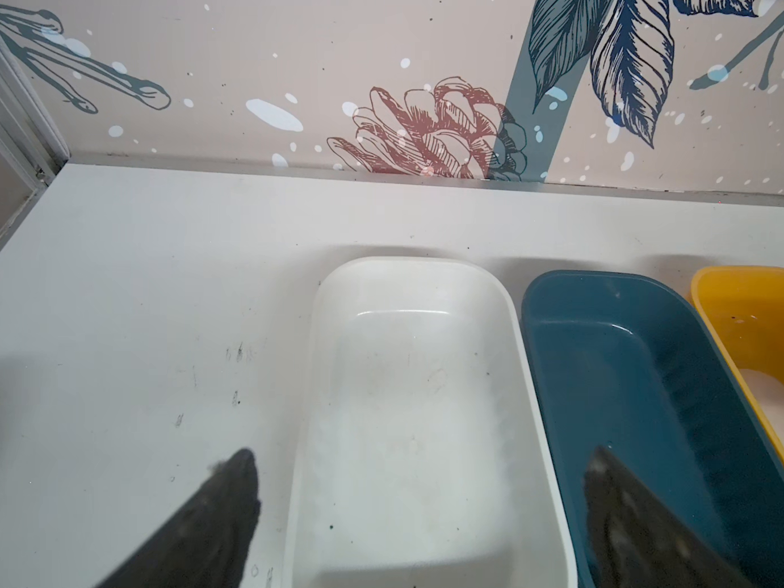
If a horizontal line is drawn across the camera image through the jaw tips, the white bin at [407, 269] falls above it.
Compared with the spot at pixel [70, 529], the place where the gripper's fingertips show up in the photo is higher.
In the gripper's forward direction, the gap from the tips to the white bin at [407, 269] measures 0.23 metres.
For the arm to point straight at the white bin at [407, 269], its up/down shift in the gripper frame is 0.08 metres down.
